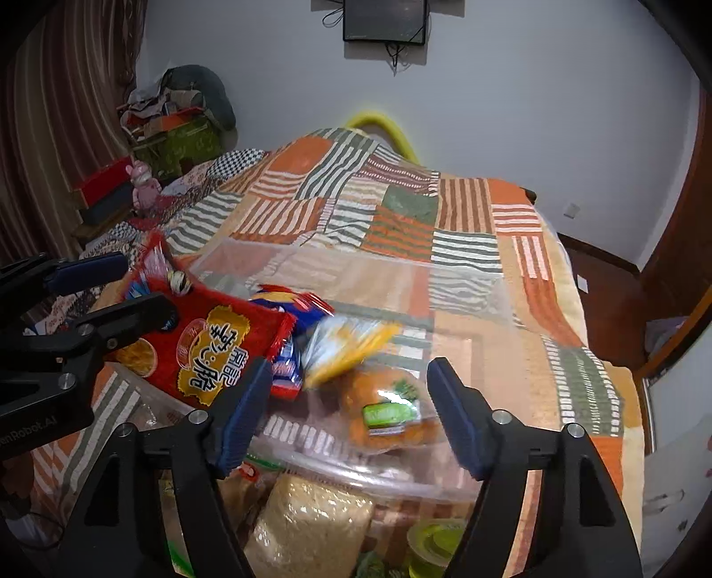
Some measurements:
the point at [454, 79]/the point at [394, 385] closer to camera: point at [394, 385]
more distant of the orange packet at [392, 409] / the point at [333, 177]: point at [333, 177]
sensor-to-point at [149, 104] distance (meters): 1.047
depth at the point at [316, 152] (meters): 0.642
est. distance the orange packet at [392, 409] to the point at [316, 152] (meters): 0.668
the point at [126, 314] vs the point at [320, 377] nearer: point at [126, 314]
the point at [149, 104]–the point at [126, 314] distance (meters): 1.903
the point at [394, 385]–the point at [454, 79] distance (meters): 1.452
